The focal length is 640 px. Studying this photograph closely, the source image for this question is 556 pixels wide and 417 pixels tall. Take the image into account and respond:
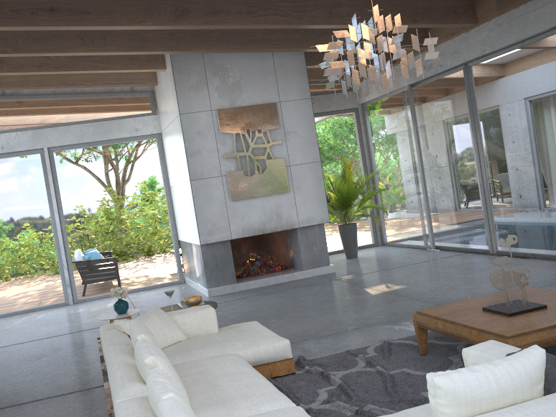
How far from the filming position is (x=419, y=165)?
34.9 feet

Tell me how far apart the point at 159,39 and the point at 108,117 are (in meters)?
2.89

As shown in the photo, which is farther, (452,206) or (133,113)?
(133,113)

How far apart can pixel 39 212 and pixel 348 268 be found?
17.1ft

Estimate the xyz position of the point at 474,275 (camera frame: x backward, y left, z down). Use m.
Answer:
(-7.89, -2.39, 0.81)

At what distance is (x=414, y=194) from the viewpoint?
10.9 m

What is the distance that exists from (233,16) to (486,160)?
4.12 metres

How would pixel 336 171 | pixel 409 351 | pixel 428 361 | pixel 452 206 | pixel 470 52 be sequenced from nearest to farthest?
pixel 428 361, pixel 409 351, pixel 470 52, pixel 452 206, pixel 336 171

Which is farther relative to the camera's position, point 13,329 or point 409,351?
point 13,329

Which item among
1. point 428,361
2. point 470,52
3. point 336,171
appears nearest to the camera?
point 428,361

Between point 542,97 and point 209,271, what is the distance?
501 cm

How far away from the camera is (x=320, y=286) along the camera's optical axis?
8.71 meters

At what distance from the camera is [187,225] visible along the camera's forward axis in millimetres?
10041

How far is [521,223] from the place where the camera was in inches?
339

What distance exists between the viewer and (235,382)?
3.81 meters

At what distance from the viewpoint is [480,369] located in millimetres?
2425

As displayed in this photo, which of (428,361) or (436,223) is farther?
(436,223)

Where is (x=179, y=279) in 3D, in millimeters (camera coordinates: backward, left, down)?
(-11233, 1755, 1256)

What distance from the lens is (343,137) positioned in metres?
12.2

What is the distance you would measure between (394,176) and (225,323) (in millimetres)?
5454

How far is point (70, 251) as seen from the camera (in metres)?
10.7

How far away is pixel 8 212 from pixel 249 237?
13.7 ft

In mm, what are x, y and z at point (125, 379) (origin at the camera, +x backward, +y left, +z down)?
(-3428, 831, 929)
